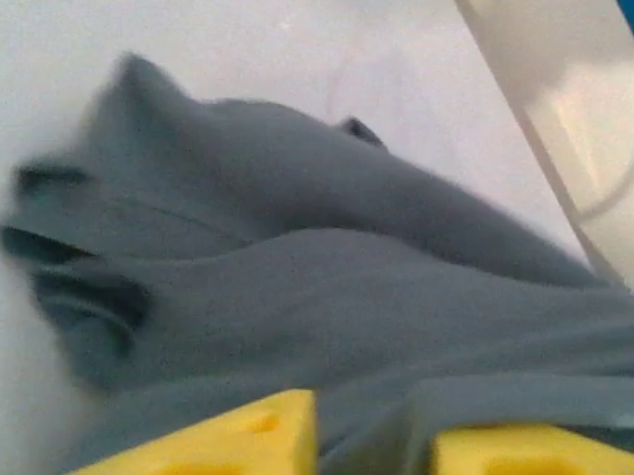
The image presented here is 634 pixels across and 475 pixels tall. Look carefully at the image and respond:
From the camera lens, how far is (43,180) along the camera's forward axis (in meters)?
0.278

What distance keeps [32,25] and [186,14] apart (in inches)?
3.80

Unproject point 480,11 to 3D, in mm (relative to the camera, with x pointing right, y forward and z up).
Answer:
(185, 673, 255)

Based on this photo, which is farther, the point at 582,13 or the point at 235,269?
the point at 582,13

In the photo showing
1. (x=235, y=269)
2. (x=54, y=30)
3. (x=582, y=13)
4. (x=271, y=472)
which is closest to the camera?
(x=271, y=472)

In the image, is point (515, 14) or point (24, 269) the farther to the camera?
point (515, 14)

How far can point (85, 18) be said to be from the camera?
326 mm

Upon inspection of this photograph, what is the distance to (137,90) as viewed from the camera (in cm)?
28.8

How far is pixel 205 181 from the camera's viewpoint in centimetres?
27.1

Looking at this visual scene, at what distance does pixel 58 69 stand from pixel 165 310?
5.81 inches

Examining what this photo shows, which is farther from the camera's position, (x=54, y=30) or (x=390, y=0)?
(x=390, y=0)

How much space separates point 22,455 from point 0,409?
2.0cm

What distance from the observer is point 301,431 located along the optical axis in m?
0.079

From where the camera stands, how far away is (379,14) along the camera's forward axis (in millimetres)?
515

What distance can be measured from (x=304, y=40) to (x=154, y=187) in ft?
0.705

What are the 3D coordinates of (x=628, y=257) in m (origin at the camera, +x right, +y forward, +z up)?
(0.355, 0.685, -0.023)

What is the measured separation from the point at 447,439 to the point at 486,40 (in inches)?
26.34

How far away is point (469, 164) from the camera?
544mm

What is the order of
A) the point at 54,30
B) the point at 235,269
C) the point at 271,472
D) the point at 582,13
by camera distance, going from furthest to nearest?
the point at 582,13 → the point at 54,30 → the point at 235,269 → the point at 271,472

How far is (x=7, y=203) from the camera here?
27.5cm

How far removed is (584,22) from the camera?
0.613 meters

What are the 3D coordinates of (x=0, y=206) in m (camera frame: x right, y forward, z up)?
(-0.136, 0.273, 0.014)

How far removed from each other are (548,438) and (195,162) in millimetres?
222
